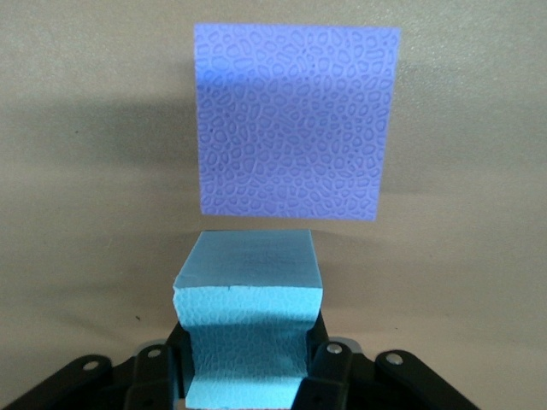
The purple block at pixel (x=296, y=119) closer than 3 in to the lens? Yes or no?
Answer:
no
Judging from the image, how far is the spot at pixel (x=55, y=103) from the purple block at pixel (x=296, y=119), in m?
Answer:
0.121
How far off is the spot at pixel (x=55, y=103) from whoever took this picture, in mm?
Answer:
165
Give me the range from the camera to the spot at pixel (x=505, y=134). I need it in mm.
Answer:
161
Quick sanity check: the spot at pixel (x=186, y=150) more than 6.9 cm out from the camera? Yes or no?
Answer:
yes
